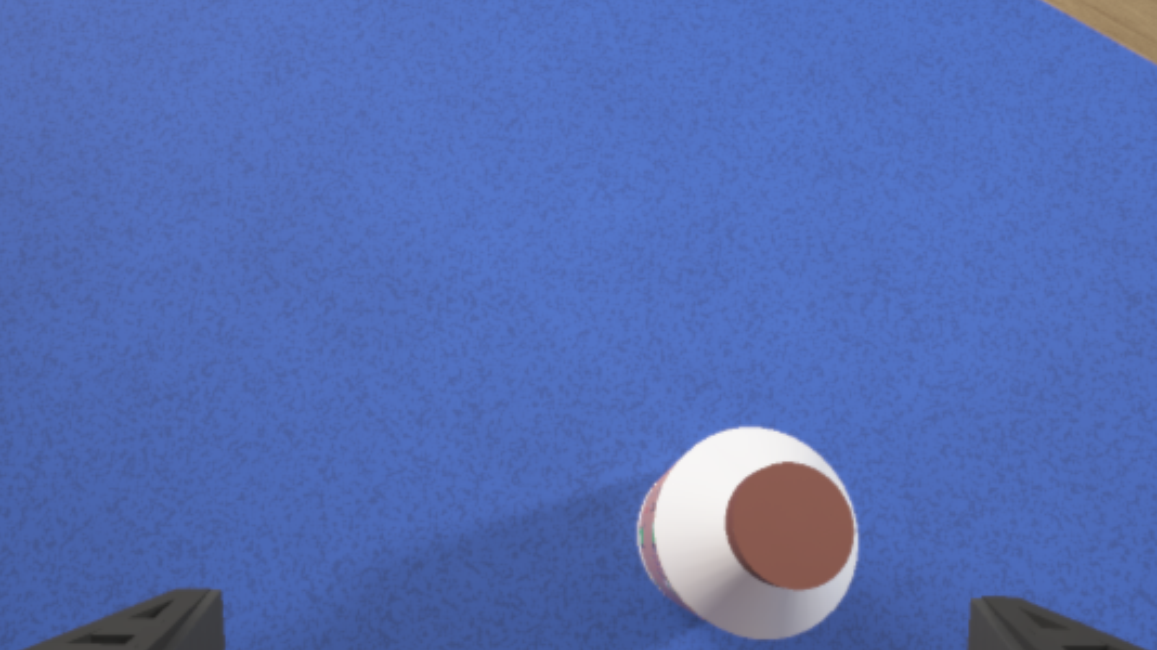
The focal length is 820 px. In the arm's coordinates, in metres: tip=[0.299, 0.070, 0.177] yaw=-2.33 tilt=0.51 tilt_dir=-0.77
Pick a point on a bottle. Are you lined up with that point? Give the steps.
Bottle: at (763, 529)
Where the gripper would land: (586, 576)
Error right in the image ≈ 0.043 m
Error up in the image ≈ 0.016 m
Image right, in the arm's axes = (cos(yaw), sin(yaw)) = (cos(-2.33), sin(-2.33)) = (-0.688, -0.725)
Image up, in the arm's axes = (-sin(yaw), cos(yaw)) = (0.725, -0.688)
Move = error right · image right + error up · image up = 0.043 · (-0.688, -0.725) + 0.016 · (0.725, -0.688) = (-0.018, -0.042) m
Goal = tip + move = (0.299, 0.070) + (-0.018, -0.042) = (0.281, 0.028) m
Distance to move = √((-0.018)² + (-0.042)²) = 0.046 m
Lined up (within 0.02 m)? 0.046 ≥ 0.02, so no
